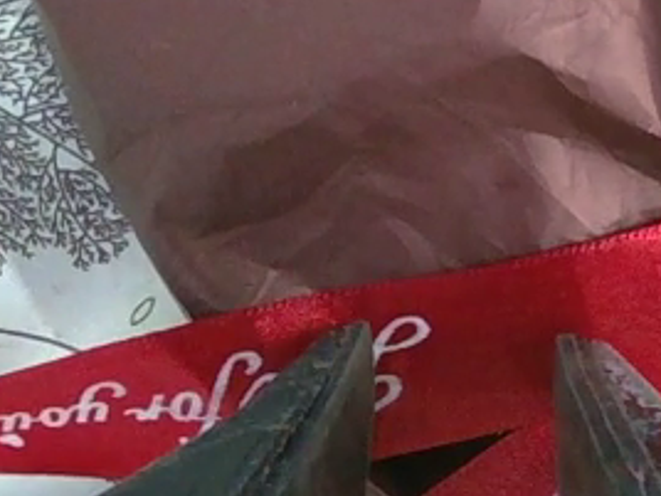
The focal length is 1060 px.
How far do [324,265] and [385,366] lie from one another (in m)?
0.016

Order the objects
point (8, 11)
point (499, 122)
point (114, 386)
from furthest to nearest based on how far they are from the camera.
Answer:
point (8, 11), point (114, 386), point (499, 122)

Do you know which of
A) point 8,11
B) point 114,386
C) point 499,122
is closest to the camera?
point 499,122

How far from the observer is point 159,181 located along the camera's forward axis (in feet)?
0.479

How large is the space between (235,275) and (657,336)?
0.193 ft

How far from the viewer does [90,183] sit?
7.53 inches

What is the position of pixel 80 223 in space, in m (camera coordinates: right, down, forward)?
(-0.043, -0.004, 0.191)

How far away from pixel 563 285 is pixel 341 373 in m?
0.033

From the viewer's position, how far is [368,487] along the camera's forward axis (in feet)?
0.515

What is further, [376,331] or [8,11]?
[8,11]

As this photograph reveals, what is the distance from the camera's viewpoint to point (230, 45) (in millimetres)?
138

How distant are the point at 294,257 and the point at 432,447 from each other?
1.34 inches

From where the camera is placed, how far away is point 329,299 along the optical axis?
0.147 meters

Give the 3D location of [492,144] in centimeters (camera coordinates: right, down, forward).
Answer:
(2.1, -1.3, 13.7)

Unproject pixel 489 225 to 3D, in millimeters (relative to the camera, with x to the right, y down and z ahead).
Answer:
(22, -3, 141)

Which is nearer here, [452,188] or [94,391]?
[452,188]

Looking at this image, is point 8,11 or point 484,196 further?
point 8,11

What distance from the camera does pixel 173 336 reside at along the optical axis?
15.8 centimetres

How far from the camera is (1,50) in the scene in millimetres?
191

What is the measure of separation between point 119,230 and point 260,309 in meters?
0.051

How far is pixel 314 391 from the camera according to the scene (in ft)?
0.391

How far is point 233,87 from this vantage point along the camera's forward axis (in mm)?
139

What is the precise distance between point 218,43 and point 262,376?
0.047 meters
